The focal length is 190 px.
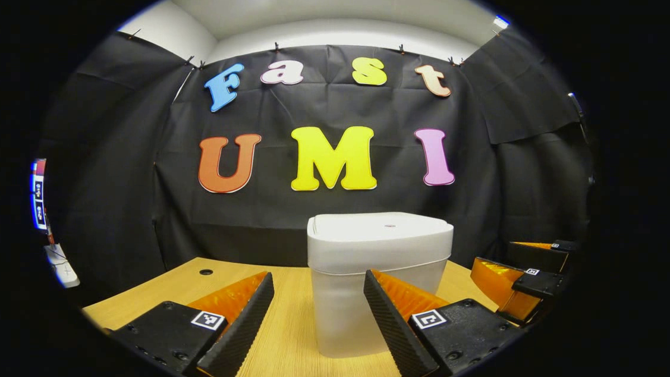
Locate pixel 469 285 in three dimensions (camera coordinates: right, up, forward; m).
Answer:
(0.449, -0.349, 0.421)

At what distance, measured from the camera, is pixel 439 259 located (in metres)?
0.203

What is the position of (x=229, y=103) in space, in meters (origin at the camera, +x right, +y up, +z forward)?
(-0.528, 0.502, 0.774)

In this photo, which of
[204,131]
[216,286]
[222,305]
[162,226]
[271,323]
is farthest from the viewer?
[204,131]

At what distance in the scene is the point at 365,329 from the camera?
0.203m

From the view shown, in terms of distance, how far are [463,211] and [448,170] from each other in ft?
0.737

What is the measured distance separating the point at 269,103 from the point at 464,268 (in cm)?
119.5

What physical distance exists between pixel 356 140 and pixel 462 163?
532 millimetres

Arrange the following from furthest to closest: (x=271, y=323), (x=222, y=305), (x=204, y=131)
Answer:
(x=204, y=131) > (x=271, y=323) > (x=222, y=305)

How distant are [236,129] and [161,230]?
662 millimetres

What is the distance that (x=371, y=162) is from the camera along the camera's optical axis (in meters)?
0.834

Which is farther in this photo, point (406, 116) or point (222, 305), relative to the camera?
point (406, 116)

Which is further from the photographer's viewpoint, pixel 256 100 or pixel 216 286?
pixel 256 100

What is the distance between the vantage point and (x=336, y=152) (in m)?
0.818

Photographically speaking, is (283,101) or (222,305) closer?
(222,305)

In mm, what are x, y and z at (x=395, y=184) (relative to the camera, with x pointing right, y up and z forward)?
(272, 21, 829)

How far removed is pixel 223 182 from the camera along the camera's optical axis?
2.378 ft

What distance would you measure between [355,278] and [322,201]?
1.959 feet

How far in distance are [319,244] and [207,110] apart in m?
1.014

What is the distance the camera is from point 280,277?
0.574 meters

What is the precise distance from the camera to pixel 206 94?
2.513 ft

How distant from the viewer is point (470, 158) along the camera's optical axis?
2.414 feet

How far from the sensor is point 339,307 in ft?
0.669
